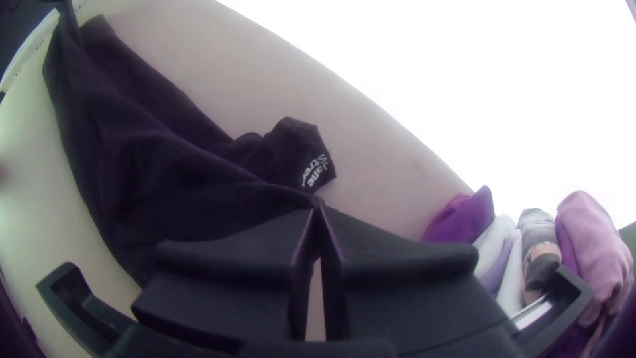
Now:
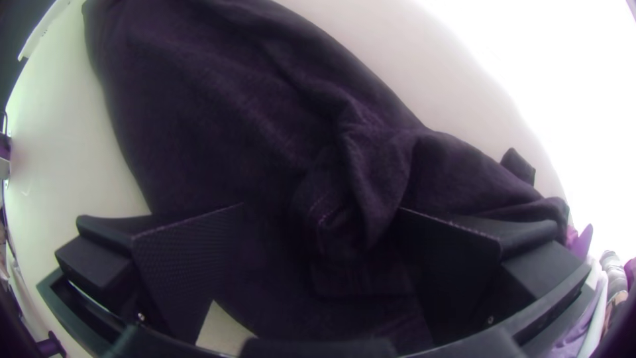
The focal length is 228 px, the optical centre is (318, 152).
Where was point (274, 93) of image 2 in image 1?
[139, 111]
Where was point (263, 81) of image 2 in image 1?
[136, 106]
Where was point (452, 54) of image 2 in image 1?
[277, 66]
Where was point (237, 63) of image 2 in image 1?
[127, 98]
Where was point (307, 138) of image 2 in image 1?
[147, 130]
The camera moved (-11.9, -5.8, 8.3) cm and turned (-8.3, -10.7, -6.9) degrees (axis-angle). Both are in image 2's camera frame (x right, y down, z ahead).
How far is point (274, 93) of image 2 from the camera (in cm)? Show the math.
Match in image 1: (139, 111)
Lens distortion: too large to triangulate
Depth: about 11.8 cm
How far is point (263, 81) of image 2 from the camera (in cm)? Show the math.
Match in image 1: (136, 106)
Lens distortion: too large to triangulate
Depth: about 12.0 cm
